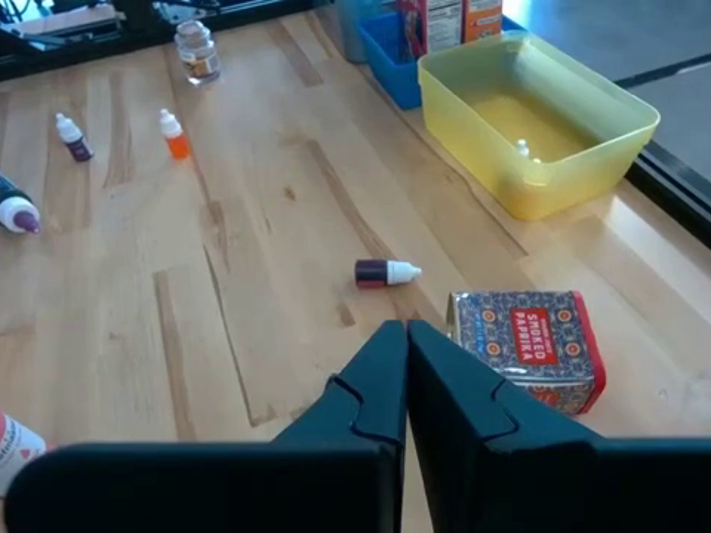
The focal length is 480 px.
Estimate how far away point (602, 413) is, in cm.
29.2
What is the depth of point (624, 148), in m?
0.371
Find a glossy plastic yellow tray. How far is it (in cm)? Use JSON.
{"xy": [536, 119], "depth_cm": 48.3}
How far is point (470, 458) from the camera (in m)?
0.066
